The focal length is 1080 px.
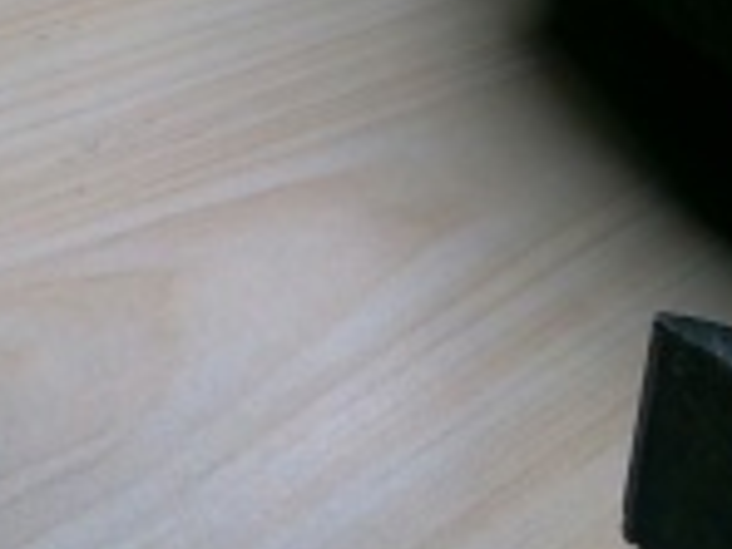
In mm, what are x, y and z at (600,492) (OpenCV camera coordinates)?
(36, 35, 177)

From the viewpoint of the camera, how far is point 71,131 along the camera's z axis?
203mm

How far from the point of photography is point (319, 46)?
23.6 cm

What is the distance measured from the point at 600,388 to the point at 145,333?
0.256ft

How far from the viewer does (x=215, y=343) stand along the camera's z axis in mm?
178

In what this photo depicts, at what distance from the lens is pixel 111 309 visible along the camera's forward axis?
0.178 m

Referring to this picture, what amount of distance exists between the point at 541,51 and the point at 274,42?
0.199ft

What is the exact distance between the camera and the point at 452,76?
0.240 m

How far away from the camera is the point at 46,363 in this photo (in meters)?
0.167

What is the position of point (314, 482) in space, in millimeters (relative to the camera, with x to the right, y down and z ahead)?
(-8, 32, 165)

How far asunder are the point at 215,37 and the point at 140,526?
11.8 centimetres

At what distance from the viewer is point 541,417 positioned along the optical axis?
0.184 m

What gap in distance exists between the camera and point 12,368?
0.165 meters

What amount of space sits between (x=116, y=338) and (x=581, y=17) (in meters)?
0.146

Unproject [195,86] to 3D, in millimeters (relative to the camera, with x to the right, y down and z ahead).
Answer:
(-36, -39, 220)

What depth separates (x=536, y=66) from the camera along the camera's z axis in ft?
0.812

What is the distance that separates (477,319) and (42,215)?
0.080 metres
